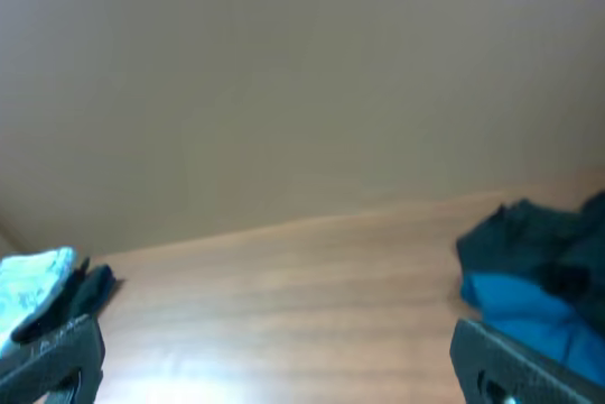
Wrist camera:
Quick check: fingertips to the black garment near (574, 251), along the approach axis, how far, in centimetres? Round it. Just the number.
26
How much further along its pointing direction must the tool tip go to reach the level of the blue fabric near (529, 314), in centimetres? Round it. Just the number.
23
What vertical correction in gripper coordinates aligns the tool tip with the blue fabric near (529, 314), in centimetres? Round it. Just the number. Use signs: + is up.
-20
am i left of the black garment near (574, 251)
Yes
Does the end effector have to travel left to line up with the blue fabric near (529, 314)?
No
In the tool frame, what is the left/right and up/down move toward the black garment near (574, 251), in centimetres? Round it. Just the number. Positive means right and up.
31, -14
